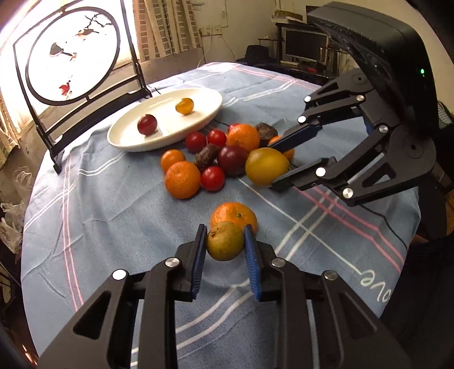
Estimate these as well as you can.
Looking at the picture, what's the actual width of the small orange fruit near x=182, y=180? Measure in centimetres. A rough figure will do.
Looks like 4 cm.
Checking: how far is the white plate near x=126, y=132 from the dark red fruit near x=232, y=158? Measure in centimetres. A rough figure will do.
27 cm
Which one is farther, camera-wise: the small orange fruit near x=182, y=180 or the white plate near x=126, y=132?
the white plate
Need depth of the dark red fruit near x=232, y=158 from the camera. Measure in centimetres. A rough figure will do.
20 cm or so.
